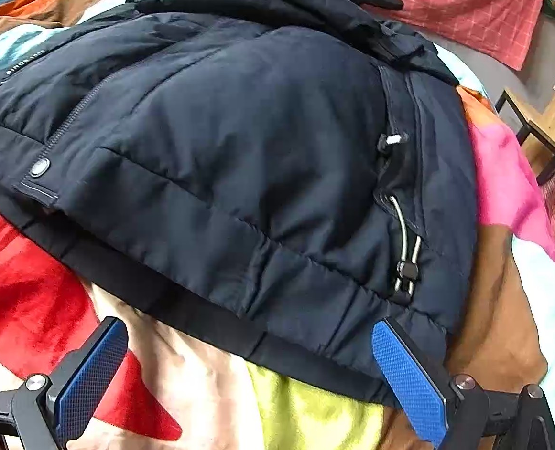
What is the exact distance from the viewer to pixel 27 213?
132mm

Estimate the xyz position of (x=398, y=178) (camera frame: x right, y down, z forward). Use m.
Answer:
(0.078, -0.030, 0.176)

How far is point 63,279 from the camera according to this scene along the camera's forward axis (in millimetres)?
123

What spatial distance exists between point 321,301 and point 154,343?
80 mm

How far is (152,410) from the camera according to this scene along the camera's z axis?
10.2cm

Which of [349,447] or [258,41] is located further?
[258,41]

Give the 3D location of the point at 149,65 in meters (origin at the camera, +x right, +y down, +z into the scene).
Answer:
(-0.086, -0.113, 0.170)

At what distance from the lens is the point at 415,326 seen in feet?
0.436

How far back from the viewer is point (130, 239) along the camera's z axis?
11.7 cm

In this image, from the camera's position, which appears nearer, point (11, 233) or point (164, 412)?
point (164, 412)

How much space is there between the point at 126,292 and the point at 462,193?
8.81 inches

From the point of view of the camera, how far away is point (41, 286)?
0.375 feet

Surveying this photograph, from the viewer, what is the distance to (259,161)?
134 millimetres

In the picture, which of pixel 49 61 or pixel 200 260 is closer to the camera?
pixel 200 260

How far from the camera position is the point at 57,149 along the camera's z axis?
0.133 metres

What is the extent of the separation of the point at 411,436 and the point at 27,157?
0.948 ft

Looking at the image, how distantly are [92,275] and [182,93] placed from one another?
10.3cm

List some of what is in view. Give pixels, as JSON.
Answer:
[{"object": "small wooden table", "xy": [550, 119]}]
